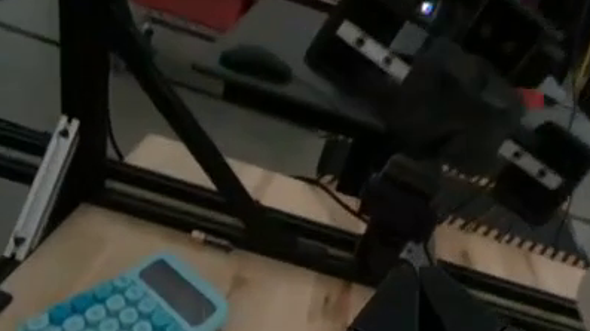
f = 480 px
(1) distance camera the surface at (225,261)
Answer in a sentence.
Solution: From the lens, the surface at (225,261) is about 57cm away.
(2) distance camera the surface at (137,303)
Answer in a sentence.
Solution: From the lens, the surface at (137,303) is about 46cm away.
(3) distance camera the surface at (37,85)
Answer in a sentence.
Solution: From the lens, the surface at (37,85) is about 241cm away.
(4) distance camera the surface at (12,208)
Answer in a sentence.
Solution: From the lens, the surface at (12,208) is about 58cm away.
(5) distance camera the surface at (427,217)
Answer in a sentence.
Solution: From the lens, the surface at (427,217) is about 52cm away.
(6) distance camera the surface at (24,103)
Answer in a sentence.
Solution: From the lens, the surface at (24,103) is about 225cm away.
